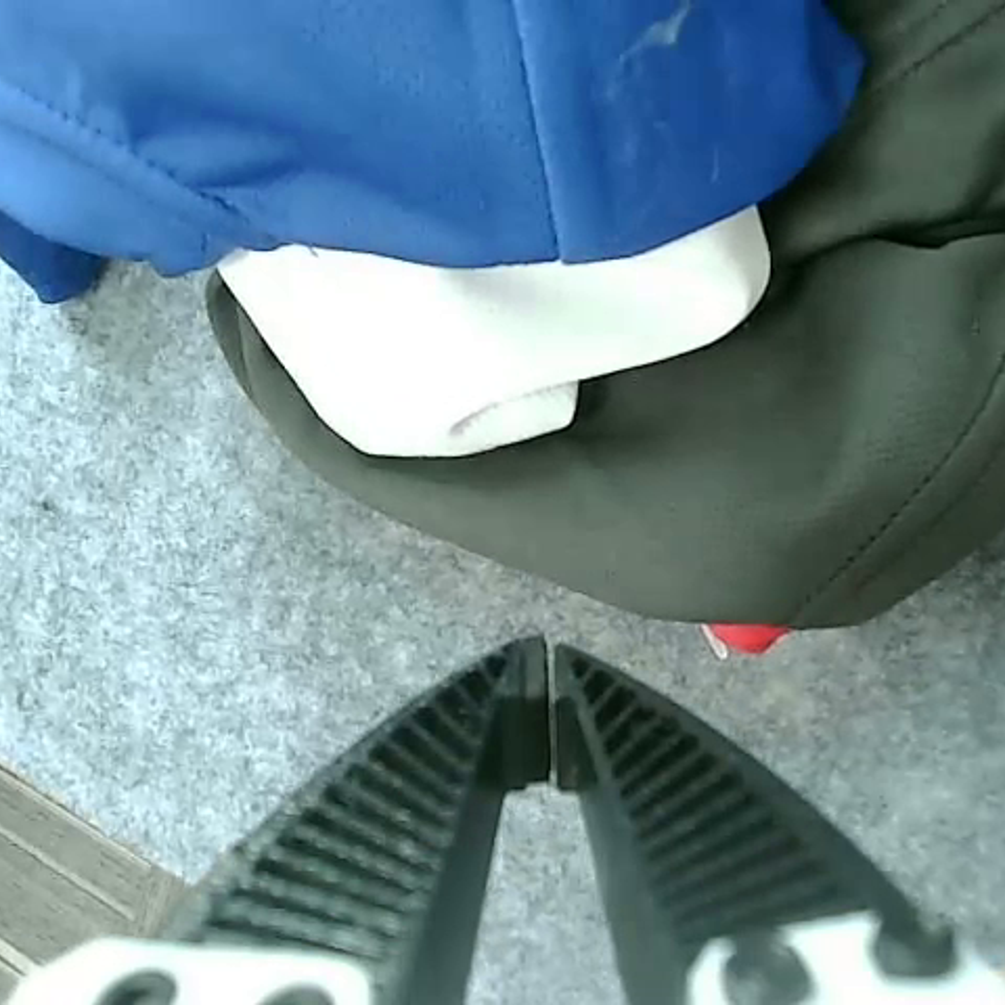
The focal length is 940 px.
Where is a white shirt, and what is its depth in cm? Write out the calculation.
Location: (480, 338)
Opposite edges: (276, 359), (739, 321)
Span in the image = √((739 - 276)² + (359 - 321)²) = 465 px
Actual span ≈ 8.4 cm
Distance = focal length × actual span / span in the image = 940 × 8.4 / 465 = 17.0 cm
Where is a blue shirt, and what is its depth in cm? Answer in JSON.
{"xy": [459, 103], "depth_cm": 12.2}
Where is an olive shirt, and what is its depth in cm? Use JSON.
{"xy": [855, 419], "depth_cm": 15.8}
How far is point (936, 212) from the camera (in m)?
0.162
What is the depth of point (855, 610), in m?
0.168
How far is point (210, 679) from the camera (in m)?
0.251
